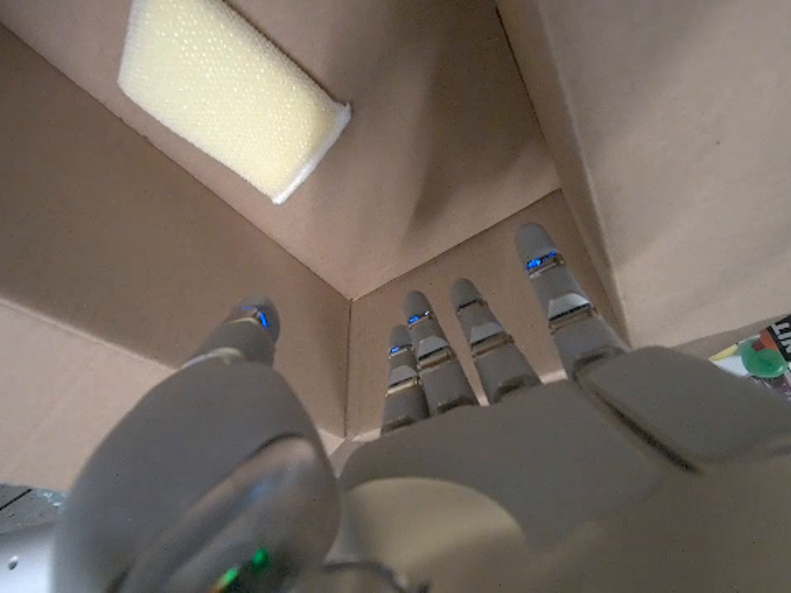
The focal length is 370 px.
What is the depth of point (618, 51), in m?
0.083
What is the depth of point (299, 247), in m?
0.311
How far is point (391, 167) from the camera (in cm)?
25.2
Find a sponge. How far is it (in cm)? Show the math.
Location: (234, 91)
Endpoints: (182, 138), (263, 34)
Size in the image = √((263 - 182)² + (138 - 34)²) = 132 px
True size ≈ 7.7 cm
Depth = focal length × true size / size in the image = 370 × 7.7 / 132 = 21.6 cm
